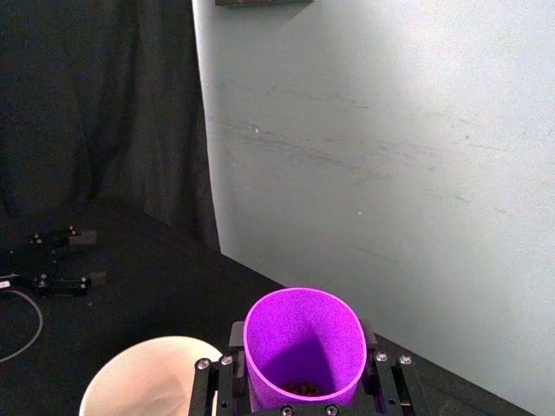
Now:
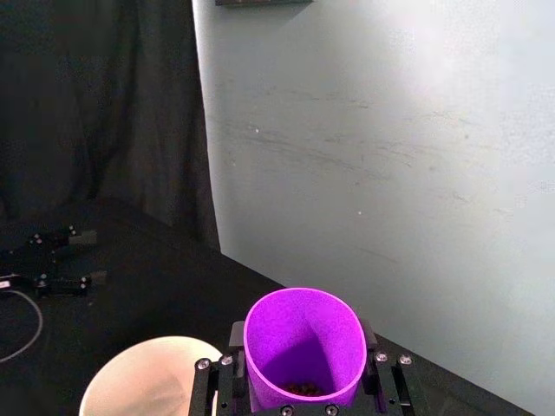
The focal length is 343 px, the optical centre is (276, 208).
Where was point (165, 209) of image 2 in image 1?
[165, 209]
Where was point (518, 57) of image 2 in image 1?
[518, 57]
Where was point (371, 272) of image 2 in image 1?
[371, 272]
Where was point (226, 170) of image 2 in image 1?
[226, 170]
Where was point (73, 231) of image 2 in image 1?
[73, 231]
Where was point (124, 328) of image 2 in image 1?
[124, 329]
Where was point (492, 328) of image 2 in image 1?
[493, 329]
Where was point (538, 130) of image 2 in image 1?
[538, 130]
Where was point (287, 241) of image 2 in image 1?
[287, 241]
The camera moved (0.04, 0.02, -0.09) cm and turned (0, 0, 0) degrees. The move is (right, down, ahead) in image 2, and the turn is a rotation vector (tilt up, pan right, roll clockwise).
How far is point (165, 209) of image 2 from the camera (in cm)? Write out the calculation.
In image 1: (165, 209)
Lens distortion: small
Without the rotation = (165, 209) rotated by (0, 0, 0) degrees = (165, 209)
Shift in x = 165 − 165 = 0 px, too small to triangulate
Estimated depth ≈ 99.6 cm
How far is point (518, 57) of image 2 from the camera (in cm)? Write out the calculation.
In image 1: (518, 57)
Lens distortion: small
Without the rotation = (518, 57) rotated by (0, 0, 0) degrees = (518, 57)
Shift in x = 518 − 518 = 0 px, too small to triangulate
Estimated depth ≈ 52.8 cm
